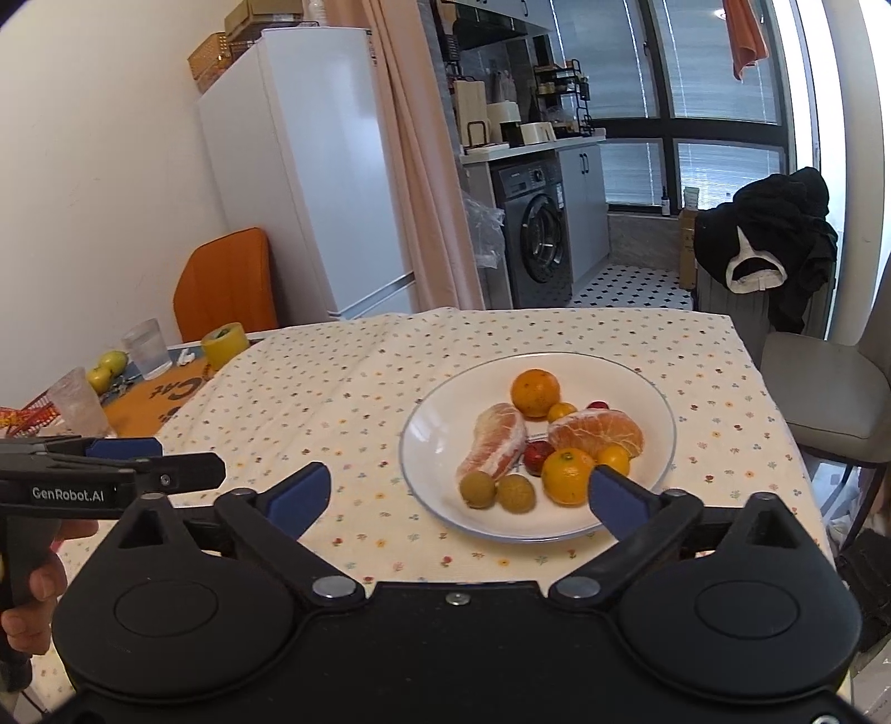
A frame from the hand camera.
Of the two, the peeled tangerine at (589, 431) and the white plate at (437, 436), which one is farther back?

That's the white plate.

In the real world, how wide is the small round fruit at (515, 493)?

The small round fruit at (515, 493): about 26 mm.

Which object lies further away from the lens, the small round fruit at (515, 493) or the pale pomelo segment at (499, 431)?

It's the pale pomelo segment.

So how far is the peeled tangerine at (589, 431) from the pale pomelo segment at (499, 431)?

Roughly 69 mm.

